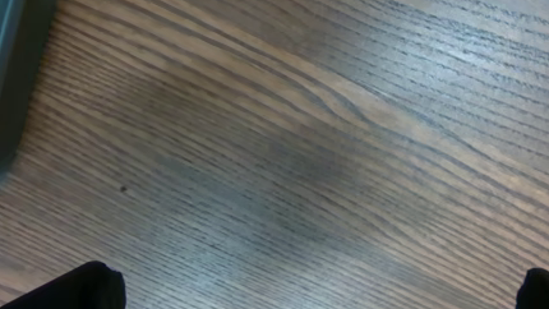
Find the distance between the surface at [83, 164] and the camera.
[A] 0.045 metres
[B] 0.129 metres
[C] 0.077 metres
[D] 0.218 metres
D
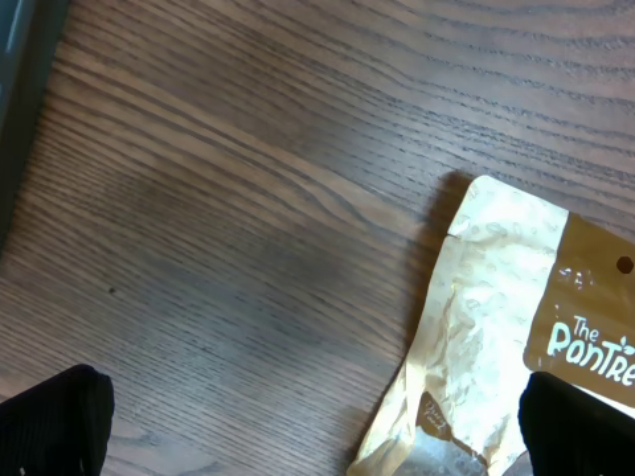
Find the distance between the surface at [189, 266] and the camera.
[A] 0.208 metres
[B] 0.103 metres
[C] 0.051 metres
A
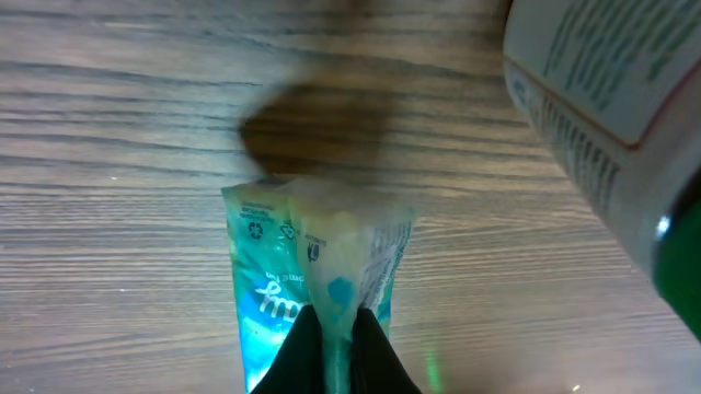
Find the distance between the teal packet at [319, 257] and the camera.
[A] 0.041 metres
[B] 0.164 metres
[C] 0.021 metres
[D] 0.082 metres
D
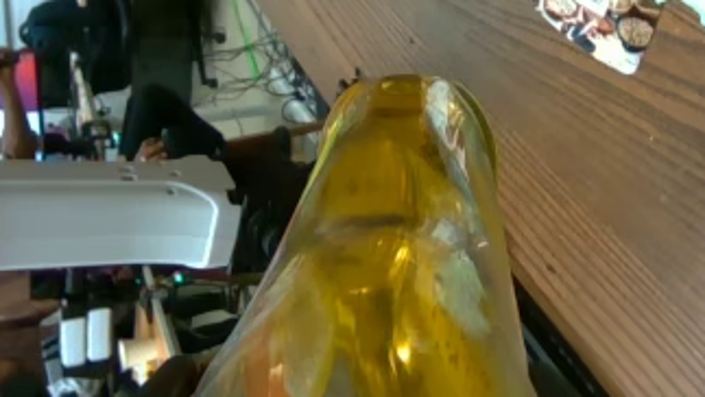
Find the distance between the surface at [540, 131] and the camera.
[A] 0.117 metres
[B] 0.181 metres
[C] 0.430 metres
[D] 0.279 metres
C
